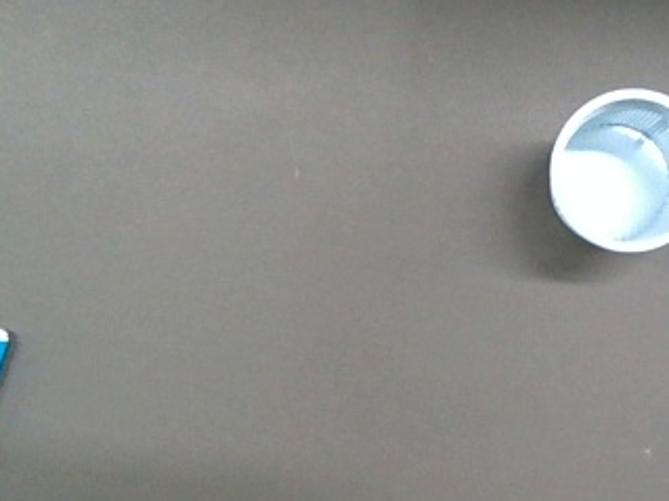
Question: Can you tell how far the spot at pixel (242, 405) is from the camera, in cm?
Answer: 57.8 cm

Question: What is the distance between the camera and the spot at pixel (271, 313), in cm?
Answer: 57.4 cm

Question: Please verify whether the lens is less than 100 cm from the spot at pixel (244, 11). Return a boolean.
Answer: true

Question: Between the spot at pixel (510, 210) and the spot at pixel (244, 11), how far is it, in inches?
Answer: 8.8 in

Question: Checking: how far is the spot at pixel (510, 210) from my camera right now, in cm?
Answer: 54.5 cm

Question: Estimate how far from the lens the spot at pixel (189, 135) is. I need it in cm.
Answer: 58.5 cm

